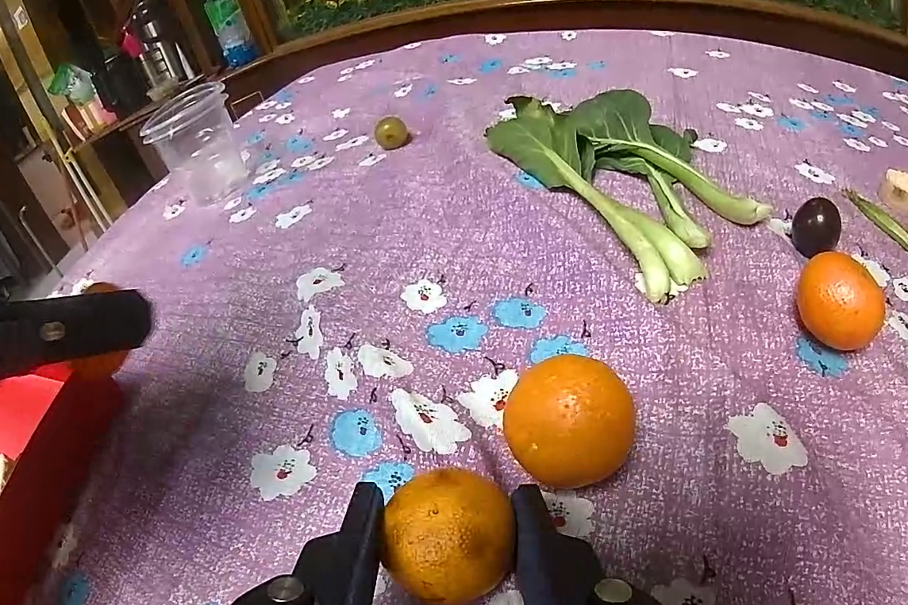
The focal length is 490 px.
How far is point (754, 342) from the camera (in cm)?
14.7
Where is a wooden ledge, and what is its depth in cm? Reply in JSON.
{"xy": [609, 9], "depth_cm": 84.8}
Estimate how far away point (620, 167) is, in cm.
22.9
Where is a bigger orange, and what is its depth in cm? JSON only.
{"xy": [569, 420], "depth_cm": 11.4}
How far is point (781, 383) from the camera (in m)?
0.134
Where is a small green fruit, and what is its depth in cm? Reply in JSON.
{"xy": [392, 130], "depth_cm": 30.7}
